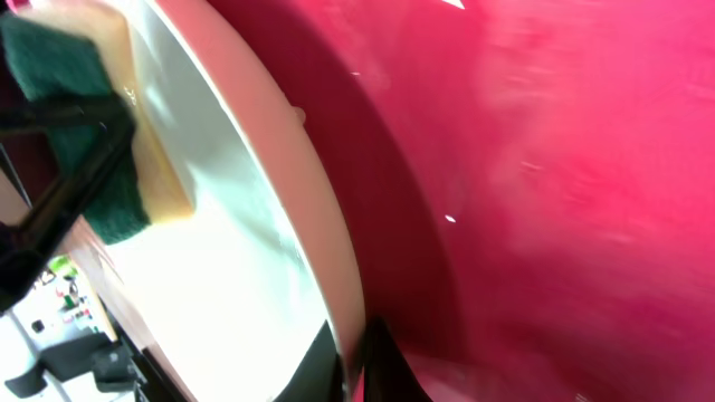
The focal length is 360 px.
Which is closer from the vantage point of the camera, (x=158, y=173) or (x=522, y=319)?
(x=522, y=319)

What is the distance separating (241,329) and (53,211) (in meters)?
0.083

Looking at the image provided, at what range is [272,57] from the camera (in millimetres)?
87

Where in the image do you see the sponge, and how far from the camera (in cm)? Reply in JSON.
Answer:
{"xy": [67, 67], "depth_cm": 12.4}

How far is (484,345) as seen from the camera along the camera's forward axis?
3.04 inches

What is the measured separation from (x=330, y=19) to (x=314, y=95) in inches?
0.65

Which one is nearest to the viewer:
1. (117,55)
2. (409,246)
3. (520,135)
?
(520,135)

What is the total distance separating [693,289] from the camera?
49mm

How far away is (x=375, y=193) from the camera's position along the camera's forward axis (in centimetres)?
8.1

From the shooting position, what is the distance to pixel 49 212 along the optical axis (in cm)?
12.2

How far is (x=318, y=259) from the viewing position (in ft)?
0.244

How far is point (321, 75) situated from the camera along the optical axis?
0.259ft

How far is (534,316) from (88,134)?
15.5cm

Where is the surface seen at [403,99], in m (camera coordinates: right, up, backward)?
(0.009, 0.019, -0.068)

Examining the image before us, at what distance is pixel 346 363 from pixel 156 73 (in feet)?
0.366

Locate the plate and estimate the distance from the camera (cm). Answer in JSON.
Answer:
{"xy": [279, 145], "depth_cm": 7.5}

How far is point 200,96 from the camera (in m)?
0.112

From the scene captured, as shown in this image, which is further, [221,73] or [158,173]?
[158,173]

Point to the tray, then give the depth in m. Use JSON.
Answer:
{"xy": [581, 201], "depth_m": 0.054}

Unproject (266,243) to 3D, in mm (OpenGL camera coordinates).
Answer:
(-29, -15, -120)
